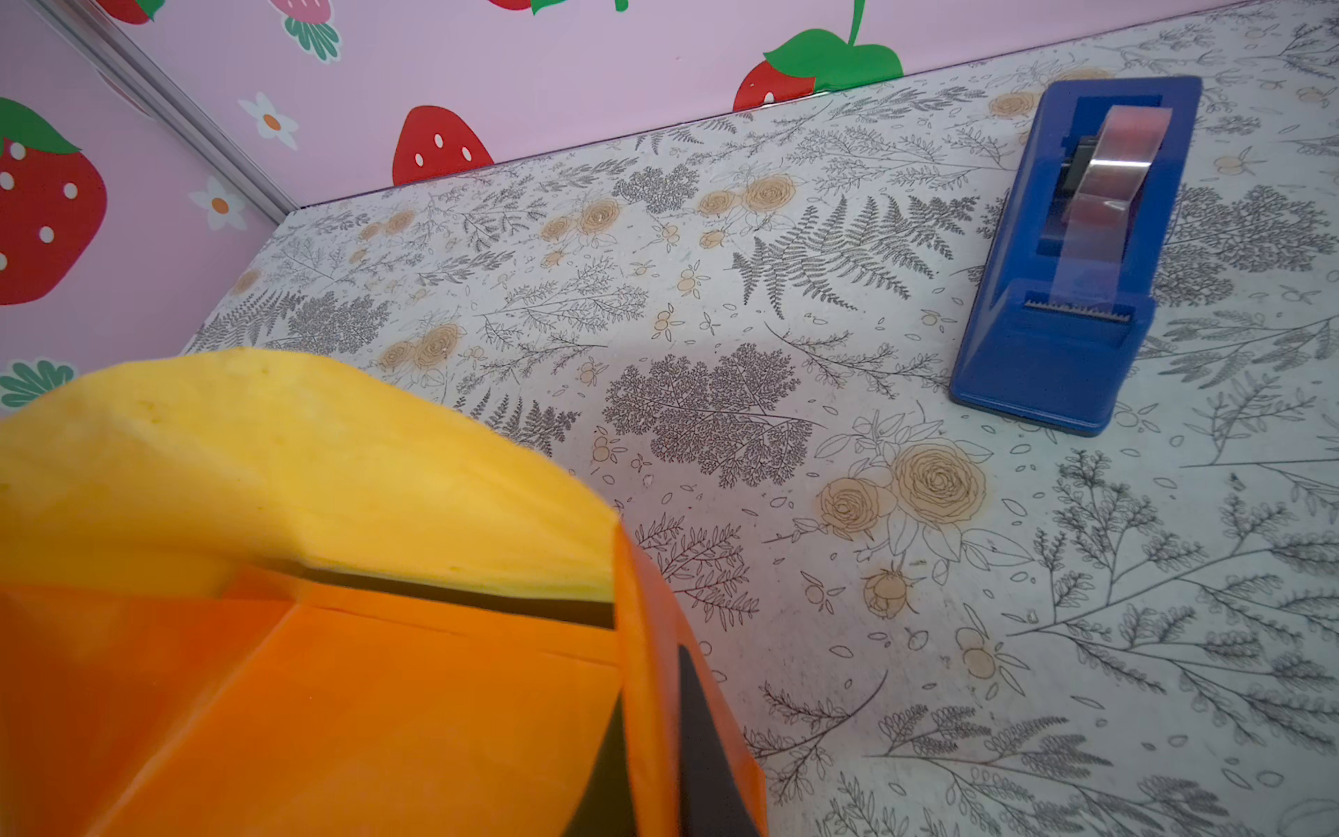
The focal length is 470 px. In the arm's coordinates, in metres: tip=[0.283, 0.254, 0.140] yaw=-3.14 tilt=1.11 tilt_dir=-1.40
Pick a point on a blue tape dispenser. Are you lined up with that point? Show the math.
Blue tape dispenser: at (1062, 312)
Going straight down, the gripper lands at: (753, 718)
Error right in the picture: about 0.141 m
Error up in the picture: about 0.117 m
Picture right, in the arm's axes = (cos(yaw), sin(yaw)) = (cos(-3.14), sin(-3.14)) = (-1.000, -0.002)
Picture up, in the arm's axes = (-sin(yaw), cos(yaw)) = (0.002, -1.000)
Move = error right * picture right + error up * picture up = 0.141 * (-1.000, -0.002) + 0.117 * (0.002, -1.000) = (-0.141, -0.117) m
New position = tip + move = (0.283, 0.254) + (-0.141, -0.117) = (0.142, 0.137) m
Distance to move = sqrt((-0.141)^2 + (-0.117)^2) = 0.183 m
Lined up (within 0.02 m)? 0.183 >= 0.02, so no
